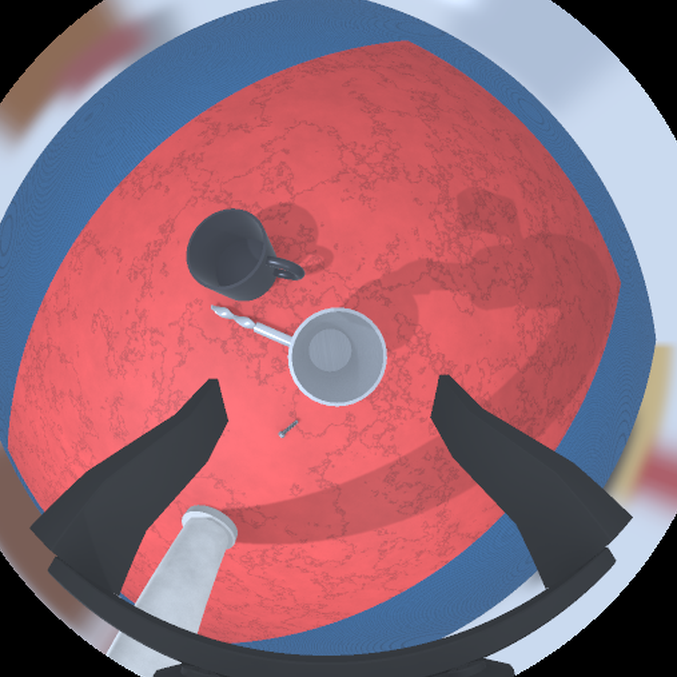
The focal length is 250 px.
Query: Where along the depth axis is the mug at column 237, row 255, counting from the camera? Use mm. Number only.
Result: 274
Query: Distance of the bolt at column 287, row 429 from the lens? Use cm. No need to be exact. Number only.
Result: 28
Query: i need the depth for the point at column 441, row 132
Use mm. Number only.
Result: 306
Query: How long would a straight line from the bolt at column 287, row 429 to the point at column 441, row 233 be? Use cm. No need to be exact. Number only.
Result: 33
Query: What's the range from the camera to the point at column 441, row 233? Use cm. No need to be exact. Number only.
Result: 30
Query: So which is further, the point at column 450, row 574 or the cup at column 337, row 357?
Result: point at column 450, row 574
